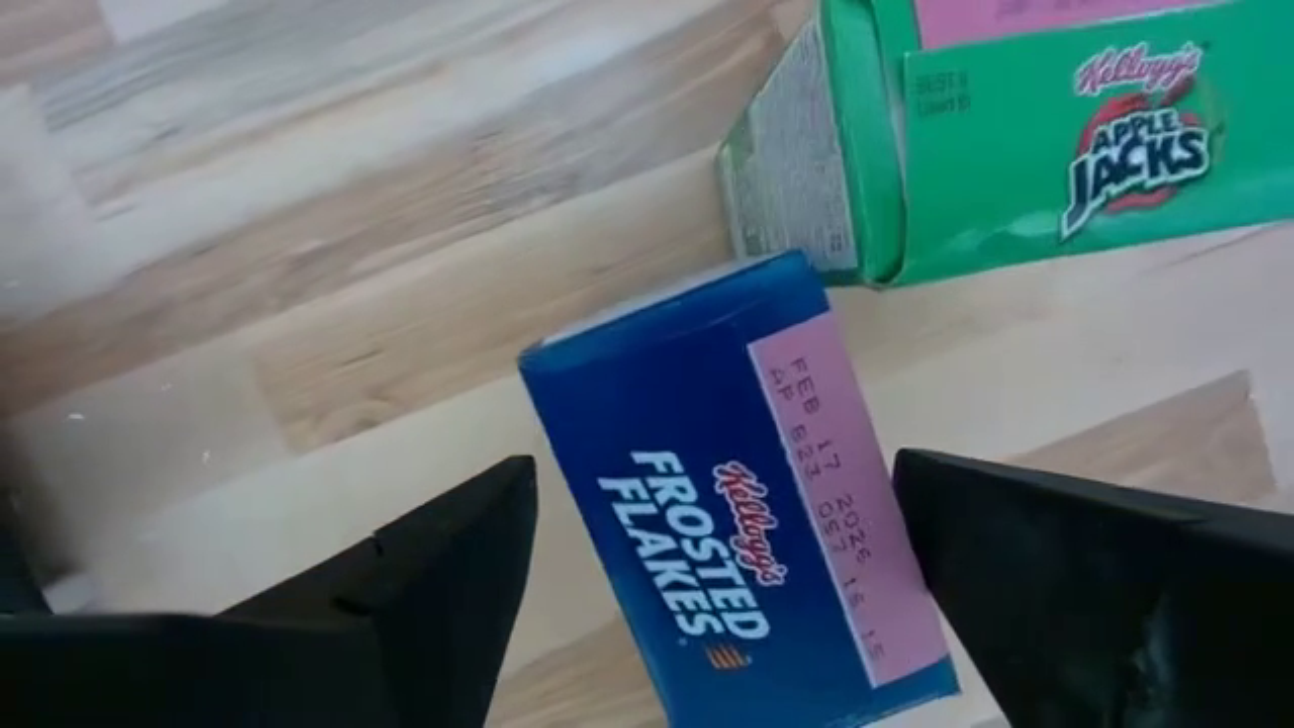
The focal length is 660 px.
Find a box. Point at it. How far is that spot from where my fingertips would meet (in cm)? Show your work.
Where the fingertips would meet: at (713, 483), depth ≈ 11.0 cm
Box: at (698, 401), depth ≈ 8.5 cm
Forward = object depth - fingertip depth = 8.5 - 11.0 = -2.5 cm
Right of the fingertips ≈ -0.4 cm
Down from the fingertips ≈ -1.5 cm
Total distance = √(forward² + right² + down²) = √((-2.5)² + (-0.4)² + (-1.5)²) = 2.9 cm
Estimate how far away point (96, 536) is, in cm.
18.7
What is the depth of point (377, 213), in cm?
17.8
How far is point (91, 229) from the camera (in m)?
0.172
